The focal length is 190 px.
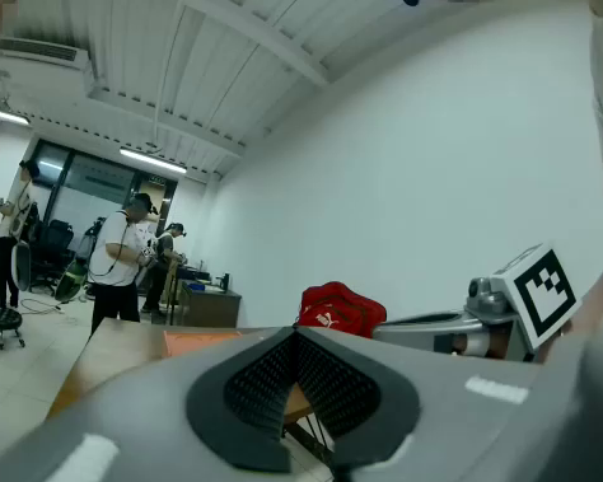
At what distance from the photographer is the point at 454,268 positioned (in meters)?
0.630

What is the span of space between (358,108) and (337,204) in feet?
2.435

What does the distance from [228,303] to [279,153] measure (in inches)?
62.91

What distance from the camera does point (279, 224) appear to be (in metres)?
1.574

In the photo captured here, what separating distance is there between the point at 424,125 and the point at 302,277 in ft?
3.693

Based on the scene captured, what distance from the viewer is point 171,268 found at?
2433 mm

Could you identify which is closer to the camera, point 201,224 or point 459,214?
point 459,214

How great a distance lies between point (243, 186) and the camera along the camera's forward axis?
242.7cm

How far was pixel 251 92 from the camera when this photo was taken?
1.815 meters

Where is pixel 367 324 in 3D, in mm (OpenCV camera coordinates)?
(246, 312, 669)

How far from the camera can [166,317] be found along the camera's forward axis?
2233mm

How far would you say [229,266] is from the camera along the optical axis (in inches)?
83.65

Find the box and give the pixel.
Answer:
[201,344]

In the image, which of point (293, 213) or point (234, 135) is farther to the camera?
point (234, 135)

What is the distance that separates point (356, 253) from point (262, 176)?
1.516m

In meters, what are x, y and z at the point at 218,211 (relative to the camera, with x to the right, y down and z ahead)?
(-1.415, -0.501, 3.065)

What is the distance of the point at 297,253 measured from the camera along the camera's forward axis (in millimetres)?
1327

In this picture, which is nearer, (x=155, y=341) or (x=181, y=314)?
(x=155, y=341)
